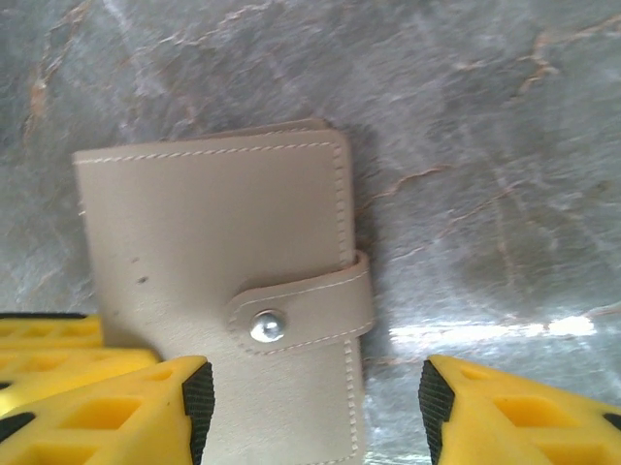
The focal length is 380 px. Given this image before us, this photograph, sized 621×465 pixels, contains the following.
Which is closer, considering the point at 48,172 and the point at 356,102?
the point at 356,102

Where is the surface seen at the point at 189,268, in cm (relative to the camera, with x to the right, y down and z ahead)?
(-3.6, 1.1, 10.9)

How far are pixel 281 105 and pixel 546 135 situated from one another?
0.075m

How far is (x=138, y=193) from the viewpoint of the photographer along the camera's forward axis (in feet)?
0.342

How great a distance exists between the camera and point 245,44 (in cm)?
12.0

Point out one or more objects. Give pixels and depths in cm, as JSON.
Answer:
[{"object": "card holder", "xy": [212, 222], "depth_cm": 10.7}]

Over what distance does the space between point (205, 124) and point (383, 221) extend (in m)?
0.072

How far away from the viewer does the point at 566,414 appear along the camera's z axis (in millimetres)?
63

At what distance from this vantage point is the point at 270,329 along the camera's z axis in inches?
4.31

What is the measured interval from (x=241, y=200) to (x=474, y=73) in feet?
0.230

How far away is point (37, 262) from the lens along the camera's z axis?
7.98 inches

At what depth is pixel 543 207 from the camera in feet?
0.327

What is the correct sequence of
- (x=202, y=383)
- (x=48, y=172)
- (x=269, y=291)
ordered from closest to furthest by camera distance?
(x=202, y=383) → (x=269, y=291) → (x=48, y=172)

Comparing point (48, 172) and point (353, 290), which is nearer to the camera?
point (353, 290)

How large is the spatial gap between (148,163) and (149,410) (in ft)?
0.212

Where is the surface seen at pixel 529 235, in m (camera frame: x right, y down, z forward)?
(0.059, 0.002, 0.103)

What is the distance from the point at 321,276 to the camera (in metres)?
0.109

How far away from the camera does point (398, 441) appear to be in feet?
0.461
